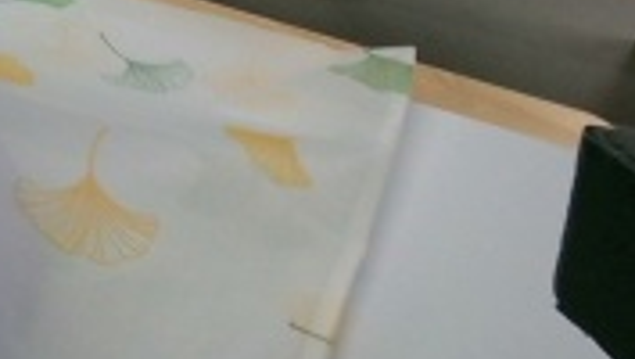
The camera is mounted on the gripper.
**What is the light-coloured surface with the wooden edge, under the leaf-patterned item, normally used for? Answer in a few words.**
Putting things on.

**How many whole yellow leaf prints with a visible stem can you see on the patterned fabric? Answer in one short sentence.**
There is one whole yellow leaf print with a visible stem.

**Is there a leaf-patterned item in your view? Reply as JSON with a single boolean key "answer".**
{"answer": true}

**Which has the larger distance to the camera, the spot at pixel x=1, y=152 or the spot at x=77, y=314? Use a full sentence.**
Comparing the spot at pixel x=1, y=152 with the spot at x=77, y=314, the object at greater depth is the spot at pixel x=1, y=152.

